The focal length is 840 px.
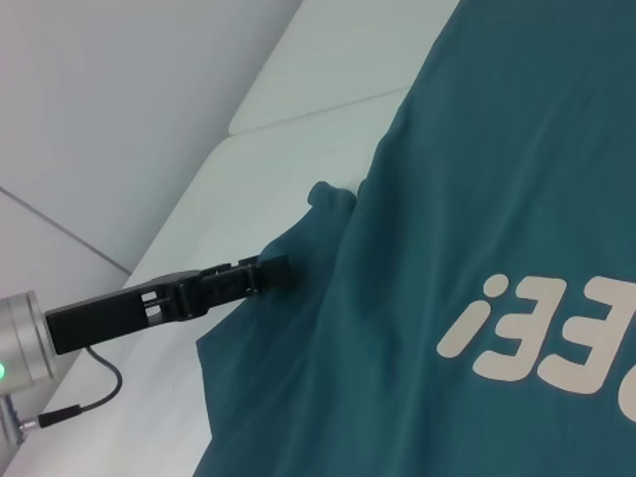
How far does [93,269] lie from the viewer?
0.912 metres

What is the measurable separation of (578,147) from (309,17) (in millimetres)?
555

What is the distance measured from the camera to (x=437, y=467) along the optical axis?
373 mm

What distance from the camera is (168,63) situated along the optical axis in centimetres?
93.7

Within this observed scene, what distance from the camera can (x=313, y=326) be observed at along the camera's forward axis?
0.515 meters

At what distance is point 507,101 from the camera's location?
505 millimetres

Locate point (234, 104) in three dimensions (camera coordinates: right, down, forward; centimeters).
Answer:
(-9.7, -15.6, 98.5)

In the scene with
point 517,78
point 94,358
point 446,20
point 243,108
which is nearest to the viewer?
point 517,78

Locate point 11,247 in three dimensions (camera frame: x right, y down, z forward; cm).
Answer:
(-30.5, 0.9, 86.0)

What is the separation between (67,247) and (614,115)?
2.060ft

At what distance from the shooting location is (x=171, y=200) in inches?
37.56

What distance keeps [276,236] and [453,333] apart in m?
0.262

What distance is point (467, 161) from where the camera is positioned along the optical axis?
50.0 cm

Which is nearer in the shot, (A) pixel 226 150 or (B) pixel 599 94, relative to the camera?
(B) pixel 599 94

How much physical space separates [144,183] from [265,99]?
16.9 cm

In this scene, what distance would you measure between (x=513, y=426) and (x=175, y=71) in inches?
27.06

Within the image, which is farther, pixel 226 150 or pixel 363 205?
pixel 226 150

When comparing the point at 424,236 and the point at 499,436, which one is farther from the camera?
the point at 424,236

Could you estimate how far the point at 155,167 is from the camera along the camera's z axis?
0.938 m

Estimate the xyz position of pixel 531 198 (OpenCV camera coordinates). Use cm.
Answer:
(11.2, -2.1, 43.4)

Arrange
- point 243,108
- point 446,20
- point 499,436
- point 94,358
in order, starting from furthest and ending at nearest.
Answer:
point 243,108
point 94,358
point 446,20
point 499,436

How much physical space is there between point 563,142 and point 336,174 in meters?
0.229

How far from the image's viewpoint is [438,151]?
0.530 meters
